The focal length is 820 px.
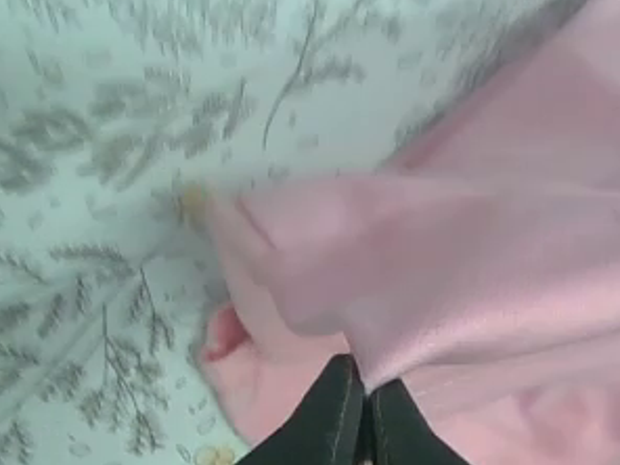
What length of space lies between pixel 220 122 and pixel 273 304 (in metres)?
0.086

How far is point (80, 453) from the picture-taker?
0.321m

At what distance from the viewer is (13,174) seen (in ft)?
0.985

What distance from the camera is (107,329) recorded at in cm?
31.8

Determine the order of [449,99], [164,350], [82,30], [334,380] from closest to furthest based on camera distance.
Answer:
[334,380] → [82,30] → [164,350] → [449,99]

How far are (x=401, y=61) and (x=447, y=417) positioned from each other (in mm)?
153

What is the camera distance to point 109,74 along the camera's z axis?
0.305 m

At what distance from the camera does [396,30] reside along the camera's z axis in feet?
1.102

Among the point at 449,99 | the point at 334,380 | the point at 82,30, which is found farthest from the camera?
the point at 449,99

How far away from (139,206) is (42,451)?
0.101m

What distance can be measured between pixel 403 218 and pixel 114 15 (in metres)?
0.130

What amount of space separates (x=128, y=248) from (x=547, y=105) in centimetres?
17.6

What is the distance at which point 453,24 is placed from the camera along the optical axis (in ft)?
1.125

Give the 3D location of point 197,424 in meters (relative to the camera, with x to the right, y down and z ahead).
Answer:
(-0.045, 0.078, 0.334)

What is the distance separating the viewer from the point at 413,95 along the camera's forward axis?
0.342 metres

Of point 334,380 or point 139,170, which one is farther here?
point 139,170

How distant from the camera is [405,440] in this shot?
9.9 cm

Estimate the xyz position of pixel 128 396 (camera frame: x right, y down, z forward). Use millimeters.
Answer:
(-70, 65, 324)

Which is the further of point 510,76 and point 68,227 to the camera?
point 510,76

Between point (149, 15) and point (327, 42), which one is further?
point (327, 42)

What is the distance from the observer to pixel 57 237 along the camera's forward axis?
30.8 cm

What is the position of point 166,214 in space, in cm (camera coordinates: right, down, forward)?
(-5.4, -0.6, 31.8)

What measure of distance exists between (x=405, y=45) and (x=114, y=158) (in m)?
0.124
